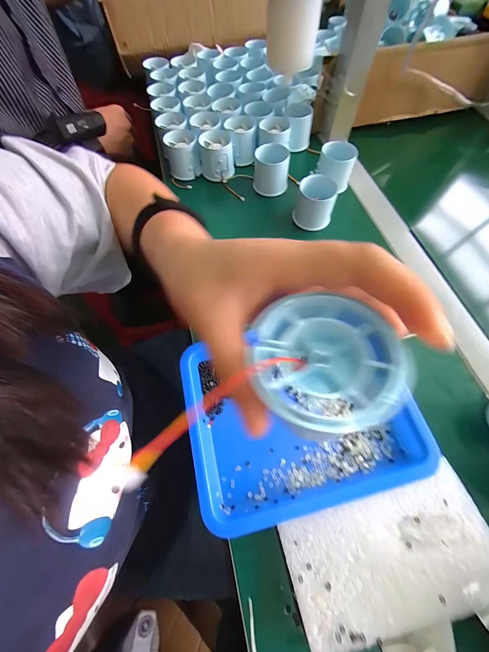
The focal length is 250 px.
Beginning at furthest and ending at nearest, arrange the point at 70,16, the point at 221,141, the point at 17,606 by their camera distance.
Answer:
the point at 70,16
the point at 221,141
the point at 17,606

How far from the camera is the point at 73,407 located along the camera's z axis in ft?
0.604

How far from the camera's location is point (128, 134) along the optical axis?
1.695ft

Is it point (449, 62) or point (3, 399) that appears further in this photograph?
point (449, 62)

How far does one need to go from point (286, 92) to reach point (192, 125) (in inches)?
7.34

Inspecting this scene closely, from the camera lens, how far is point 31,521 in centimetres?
15.1

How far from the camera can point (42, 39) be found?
43.6cm

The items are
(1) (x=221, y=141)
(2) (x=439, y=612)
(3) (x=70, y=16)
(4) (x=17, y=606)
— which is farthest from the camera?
(3) (x=70, y=16)

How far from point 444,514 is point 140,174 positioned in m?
0.403

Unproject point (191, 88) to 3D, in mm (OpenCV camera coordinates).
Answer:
(-101, -452, 477)

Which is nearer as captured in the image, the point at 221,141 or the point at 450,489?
the point at 450,489

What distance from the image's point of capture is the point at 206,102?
1.470ft

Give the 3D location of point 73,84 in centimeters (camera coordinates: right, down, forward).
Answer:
(-33.0, -46.6, 48.3)

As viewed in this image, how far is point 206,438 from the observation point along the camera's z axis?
0.826 ft

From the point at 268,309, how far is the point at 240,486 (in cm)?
20.9

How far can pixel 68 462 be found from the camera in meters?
0.174

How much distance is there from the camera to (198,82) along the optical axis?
474 millimetres

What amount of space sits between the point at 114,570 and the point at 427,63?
2.447ft

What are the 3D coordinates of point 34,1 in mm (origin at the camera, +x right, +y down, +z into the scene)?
(-364, -561, 433)

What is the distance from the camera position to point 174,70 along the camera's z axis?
1.642 ft

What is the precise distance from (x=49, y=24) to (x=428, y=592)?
0.936m

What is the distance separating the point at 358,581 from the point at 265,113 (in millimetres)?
615

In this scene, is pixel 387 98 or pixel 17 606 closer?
pixel 17 606
